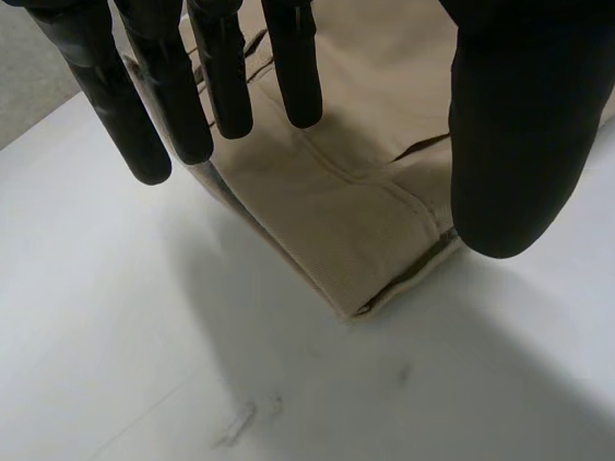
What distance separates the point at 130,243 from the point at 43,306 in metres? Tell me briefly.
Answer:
roughly 0.09 metres
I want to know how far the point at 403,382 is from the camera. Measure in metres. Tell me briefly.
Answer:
I'd estimate 0.24 metres.
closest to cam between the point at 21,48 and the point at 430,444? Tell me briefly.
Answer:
The point at 430,444 is the nearer one.
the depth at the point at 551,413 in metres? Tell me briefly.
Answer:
The camera is 0.21 metres from the point at 551,413.
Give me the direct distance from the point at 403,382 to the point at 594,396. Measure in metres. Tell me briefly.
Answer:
About 0.09 metres apart.
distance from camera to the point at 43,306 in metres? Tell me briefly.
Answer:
It's 0.36 metres away.
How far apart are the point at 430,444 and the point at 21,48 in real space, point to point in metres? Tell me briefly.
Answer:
Approximately 0.61 metres.
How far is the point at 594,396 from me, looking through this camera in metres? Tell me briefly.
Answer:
0.21 metres from the camera.
